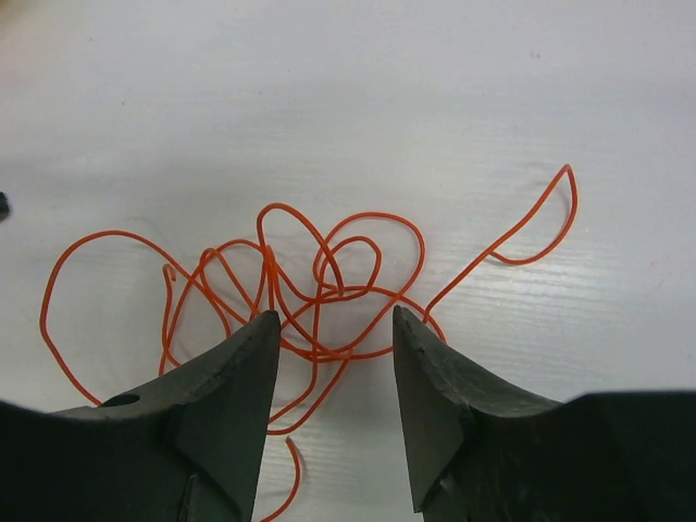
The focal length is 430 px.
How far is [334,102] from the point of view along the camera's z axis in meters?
0.19

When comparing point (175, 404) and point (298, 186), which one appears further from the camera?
point (298, 186)

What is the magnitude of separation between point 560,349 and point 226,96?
18.1 centimetres

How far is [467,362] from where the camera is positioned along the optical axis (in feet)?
0.31

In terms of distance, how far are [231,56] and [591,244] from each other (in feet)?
0.59

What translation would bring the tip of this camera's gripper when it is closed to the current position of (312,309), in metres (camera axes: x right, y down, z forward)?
(-0.011, 0.000, 0.033)

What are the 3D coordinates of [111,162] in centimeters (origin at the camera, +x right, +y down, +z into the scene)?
(-11.1, -4.7, 19.8)

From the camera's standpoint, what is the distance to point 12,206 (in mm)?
201

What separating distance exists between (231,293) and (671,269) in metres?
0.18

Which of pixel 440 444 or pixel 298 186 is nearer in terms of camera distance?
pixel 440 444

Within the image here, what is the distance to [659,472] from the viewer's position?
0.099 feet

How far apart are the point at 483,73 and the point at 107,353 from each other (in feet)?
0.68

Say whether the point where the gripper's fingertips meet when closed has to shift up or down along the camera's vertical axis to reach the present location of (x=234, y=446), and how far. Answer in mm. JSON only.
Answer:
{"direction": "down", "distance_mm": 20}

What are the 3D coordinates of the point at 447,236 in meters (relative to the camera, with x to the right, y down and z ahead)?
(0.041, -0.012, 0.180)

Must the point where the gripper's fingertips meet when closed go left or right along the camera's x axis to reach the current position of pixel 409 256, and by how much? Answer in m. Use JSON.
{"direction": "right", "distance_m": 0.030}

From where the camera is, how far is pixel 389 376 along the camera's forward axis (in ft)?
0.58

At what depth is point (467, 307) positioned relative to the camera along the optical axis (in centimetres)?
17.7

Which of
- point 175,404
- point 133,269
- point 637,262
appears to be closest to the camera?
point 175,404

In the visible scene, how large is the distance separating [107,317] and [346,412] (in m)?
0.11

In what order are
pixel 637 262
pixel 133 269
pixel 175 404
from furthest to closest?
pixel 133 269 > pixel 637 262 > pixel 175 404

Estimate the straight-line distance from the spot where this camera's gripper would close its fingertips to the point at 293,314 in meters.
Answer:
0.04

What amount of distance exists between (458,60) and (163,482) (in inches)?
7.47

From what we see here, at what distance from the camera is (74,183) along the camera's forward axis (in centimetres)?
19.9

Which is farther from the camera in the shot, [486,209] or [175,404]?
[486,209]

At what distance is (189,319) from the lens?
0.19 metres

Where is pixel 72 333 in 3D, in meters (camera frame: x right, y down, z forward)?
(-0.125, 0.031, 0.192)

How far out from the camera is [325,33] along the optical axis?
194 mm
